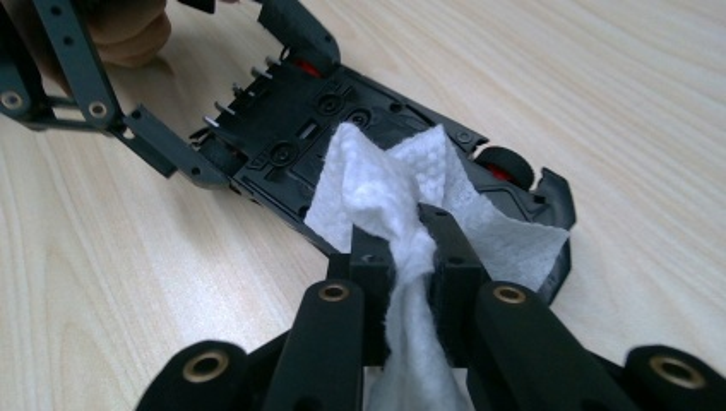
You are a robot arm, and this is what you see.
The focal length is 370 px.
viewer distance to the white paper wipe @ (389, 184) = 9 centimetres
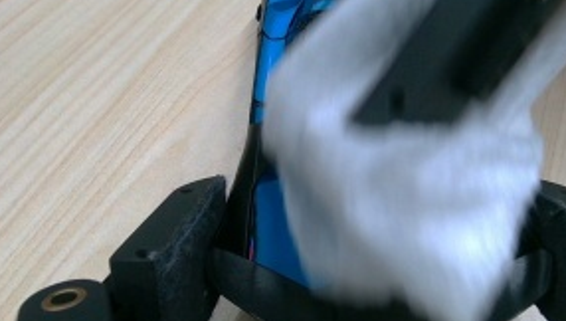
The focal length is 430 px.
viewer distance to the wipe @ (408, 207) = 6 centimetres
